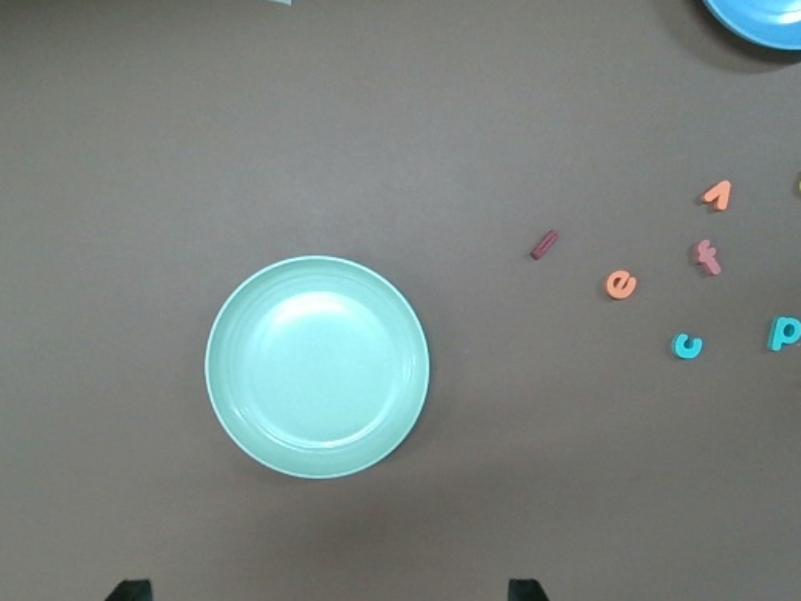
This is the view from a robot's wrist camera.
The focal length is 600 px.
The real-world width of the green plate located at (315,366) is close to 19.6 centimetres.
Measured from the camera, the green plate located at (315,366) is 54.7 centimetres away.
